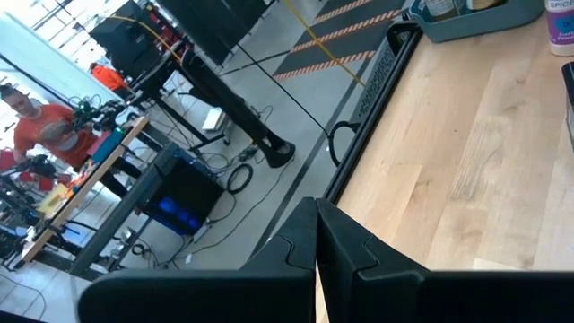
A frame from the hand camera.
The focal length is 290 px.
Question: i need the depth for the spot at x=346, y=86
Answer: 7.5 ft

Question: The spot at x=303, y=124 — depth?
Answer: 7.7 ft

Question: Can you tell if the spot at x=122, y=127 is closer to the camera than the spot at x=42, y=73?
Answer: yep

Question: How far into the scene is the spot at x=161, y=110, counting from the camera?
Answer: 10.3 ft

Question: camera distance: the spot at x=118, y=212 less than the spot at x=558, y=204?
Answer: nope

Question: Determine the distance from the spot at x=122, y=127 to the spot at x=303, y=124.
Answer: 5.0 ft

